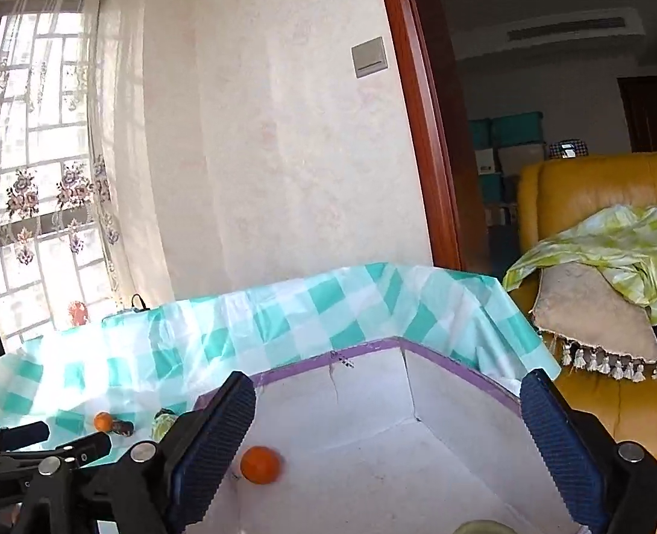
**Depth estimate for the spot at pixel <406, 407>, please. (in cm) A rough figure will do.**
about 42 cm

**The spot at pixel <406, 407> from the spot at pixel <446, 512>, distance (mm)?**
about 161 mm

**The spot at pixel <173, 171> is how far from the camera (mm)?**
about 1135 mm

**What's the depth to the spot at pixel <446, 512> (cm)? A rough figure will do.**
about 27 cm

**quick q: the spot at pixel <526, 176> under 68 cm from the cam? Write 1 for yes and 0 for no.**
0

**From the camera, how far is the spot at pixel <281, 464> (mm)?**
about 387 mm

